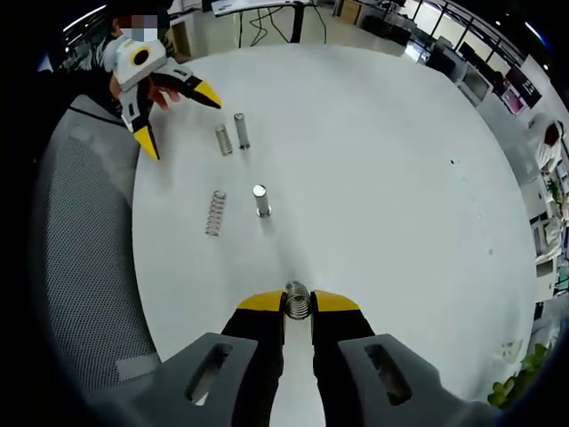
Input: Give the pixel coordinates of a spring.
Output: 298,303
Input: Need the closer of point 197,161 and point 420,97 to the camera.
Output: point 197,161
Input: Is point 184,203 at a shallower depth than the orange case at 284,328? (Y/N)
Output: orange case not found
